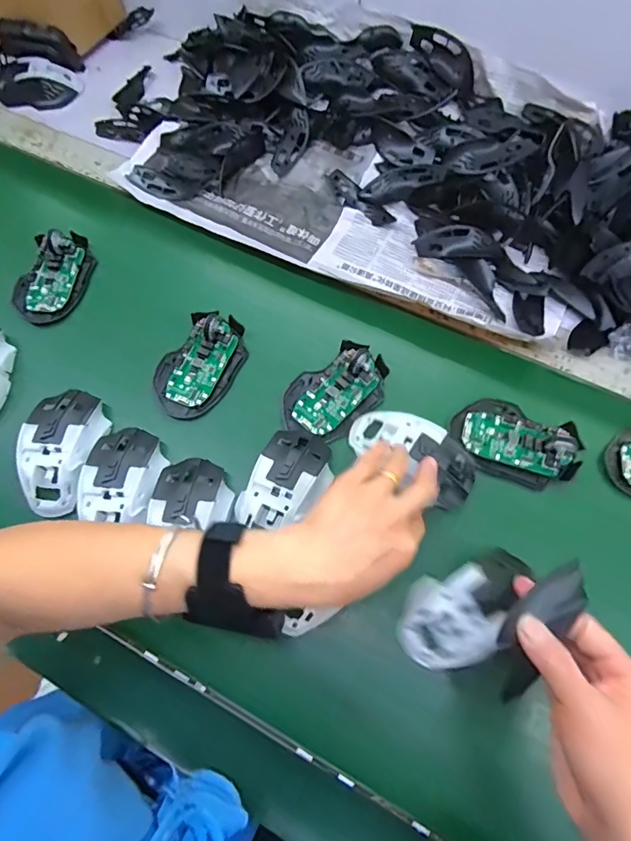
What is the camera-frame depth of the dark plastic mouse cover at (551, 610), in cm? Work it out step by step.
Edge pixels: (583, 577), (500, 697)
True size across the view: about 9.6 cm
Apparent size = sqrt((583 - 500)^2 + (697 - 577)^2) = 146 px
Focal length: about 470 px
Distance = focal length * true size / apparent size = 470 * 9.6 / 146 = 30.9 cm
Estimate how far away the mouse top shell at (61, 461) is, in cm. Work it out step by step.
Edge pixels: (86, 392), (33, 512)
True size across the view: about 12.1 cm
Apparent size = sqrt((86 - 33)^2 + (512 - 392)^2) = 131 px
Distance = focal length * true size / apparent size = 470 * 12.1 / 131 = 43.4 cm
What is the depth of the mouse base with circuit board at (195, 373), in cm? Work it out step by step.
Edge pixels: (233, 316), (167, 413)
True size across the view: about 11.7 cm
Apparent size = sqrt((233 - 167)^2 + (413 - 316)^2) = 117 px
Distance = focal length * true size / apparent size = 470 * 11.7 / 117 = 47.0 cm
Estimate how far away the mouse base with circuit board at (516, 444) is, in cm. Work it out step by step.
Edge pixels: (449, 423), (581, 465)
True size across the view: about 12.9 cm
Apparent size = sqrt((581 - 449)^2 + (465 - 423)^2) = 139 px
Distance = focal length * true size / apparent size = 470 * 12.9 / 139 = 43.6 cm
